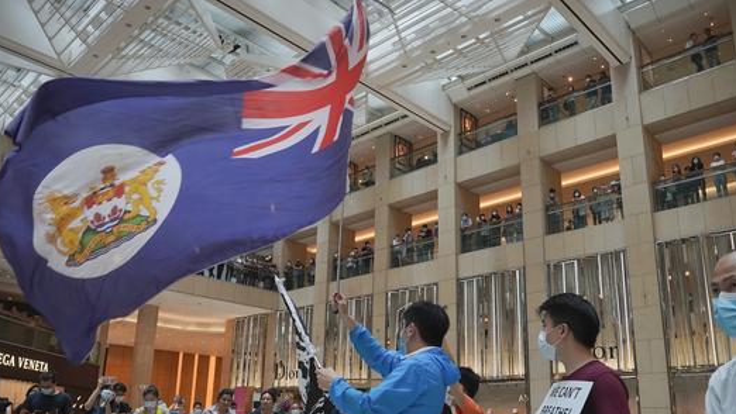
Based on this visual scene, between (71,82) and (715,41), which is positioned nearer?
(71,82)

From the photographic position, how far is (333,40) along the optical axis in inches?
201

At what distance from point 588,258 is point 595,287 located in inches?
29.6

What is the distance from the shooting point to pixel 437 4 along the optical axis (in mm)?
15159

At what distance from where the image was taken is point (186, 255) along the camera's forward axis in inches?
149

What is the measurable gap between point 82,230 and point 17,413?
508cm

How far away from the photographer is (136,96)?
4.16 m

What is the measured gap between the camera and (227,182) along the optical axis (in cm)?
416

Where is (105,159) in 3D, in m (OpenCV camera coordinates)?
(-1.56, -0.28, 3.97)

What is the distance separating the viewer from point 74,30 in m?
16.2

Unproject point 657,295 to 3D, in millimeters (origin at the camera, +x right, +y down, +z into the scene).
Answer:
(6365, 1937, 14516)

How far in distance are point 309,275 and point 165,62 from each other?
917cm

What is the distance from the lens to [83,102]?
158 inches

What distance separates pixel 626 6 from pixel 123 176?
1575 cm

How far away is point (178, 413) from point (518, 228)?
10.5 meters

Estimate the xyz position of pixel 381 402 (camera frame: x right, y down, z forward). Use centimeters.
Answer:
(6, 86, 291)

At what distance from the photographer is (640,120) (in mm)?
15852

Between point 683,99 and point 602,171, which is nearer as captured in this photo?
point 683,99

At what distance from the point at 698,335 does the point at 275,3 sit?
1161cm

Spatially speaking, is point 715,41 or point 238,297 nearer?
point 715,41

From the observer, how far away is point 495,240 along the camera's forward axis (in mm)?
18442

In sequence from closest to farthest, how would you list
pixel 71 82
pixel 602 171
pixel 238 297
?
pixel 71 82 < pixel 602 171 < pixel 238 297

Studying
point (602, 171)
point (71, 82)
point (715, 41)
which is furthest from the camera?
point (602, 171)
